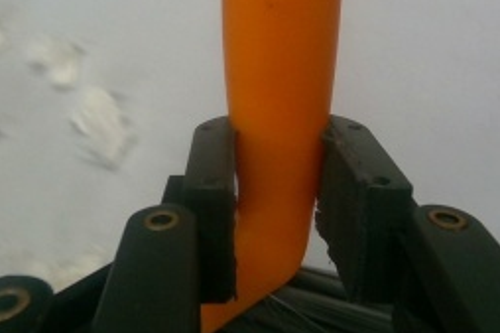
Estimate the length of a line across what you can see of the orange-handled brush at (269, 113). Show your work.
Real span ≈ 2.2 cm
Endpoints: (228, 112), (327, 116)
Apparent span = √((327 - 228)² + (116 - 112)²) = 99 px
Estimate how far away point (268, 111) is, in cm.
9.2
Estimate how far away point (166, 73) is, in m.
0.260
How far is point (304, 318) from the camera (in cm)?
17.9
